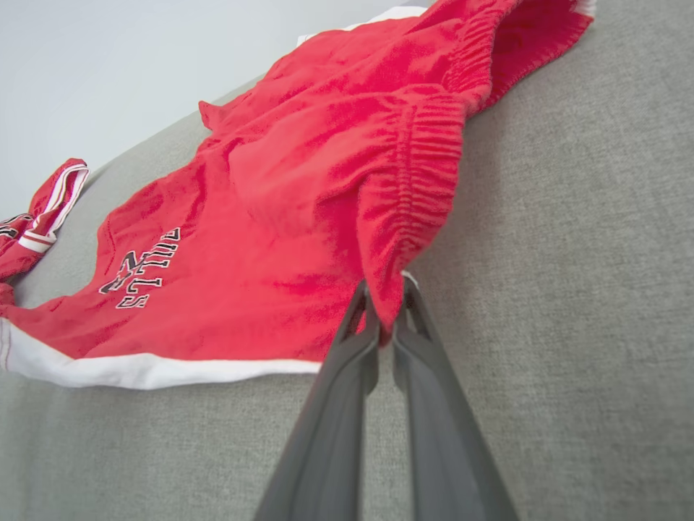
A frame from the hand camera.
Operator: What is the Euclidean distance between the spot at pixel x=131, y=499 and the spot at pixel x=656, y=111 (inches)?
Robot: 10.5 inches
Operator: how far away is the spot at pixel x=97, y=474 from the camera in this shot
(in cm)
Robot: 17.8 centimetres
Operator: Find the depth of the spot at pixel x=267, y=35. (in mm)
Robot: 505 millimetres
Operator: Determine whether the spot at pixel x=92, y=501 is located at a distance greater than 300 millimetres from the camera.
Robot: no
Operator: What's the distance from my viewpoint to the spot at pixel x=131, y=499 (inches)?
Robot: 6.3 inches
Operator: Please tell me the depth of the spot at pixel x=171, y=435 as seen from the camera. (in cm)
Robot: 16.4 centimetres
